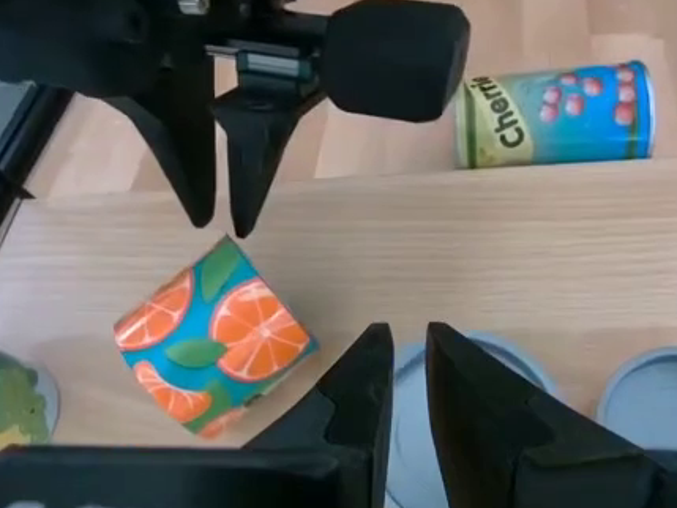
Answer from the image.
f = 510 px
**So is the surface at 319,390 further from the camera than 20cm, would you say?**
no

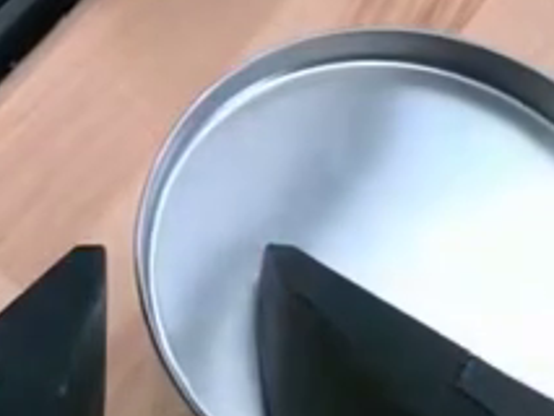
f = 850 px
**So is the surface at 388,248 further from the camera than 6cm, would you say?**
yes

